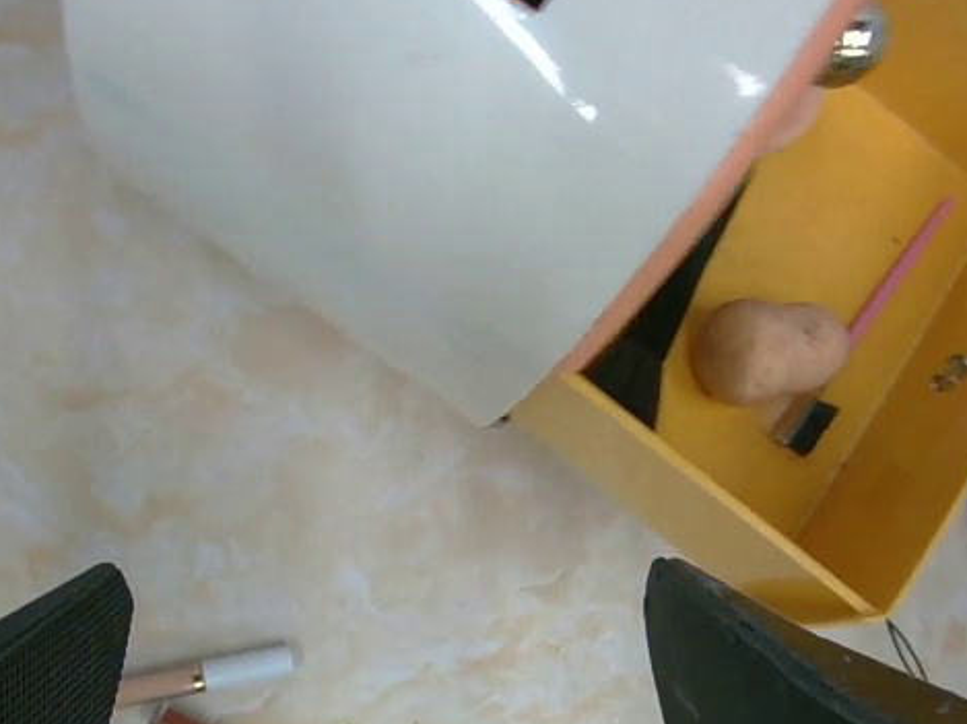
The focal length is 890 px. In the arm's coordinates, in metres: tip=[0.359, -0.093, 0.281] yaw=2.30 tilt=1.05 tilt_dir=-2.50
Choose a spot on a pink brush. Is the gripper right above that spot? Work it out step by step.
Pink brush: pixel (805, 419)
Going straight down, the gripper lands at: (297, 608)
Gap right in the image: about 0.184 m
Gap up in the image: about 0.070 m
Image right, in the arm's axes = (cos(yaw), sin(yaw)) = (cos(2.30), sin(2.30)) = (-0.666, 0.746)
Image up, in the arm's axes = (-sin(yaw), cos(yaw)) = (-0.746, -0.666)
Move = gap right * image right + gap up * image up = 0.184 * (-0.666, 0.746) + 0.070 * (-0.746, -0.666) = (-0.175, 0.091) m
Goal = tip + move = (0.359, -0.093) + (-0.175, 0.091) = (0.184, -0.002) m
Distance to move = sqrt((-0.175)^2 + 0.091^2) = 0.197 m
Lined up (within 0.02 m)? 0.197 >= 0.02, so no
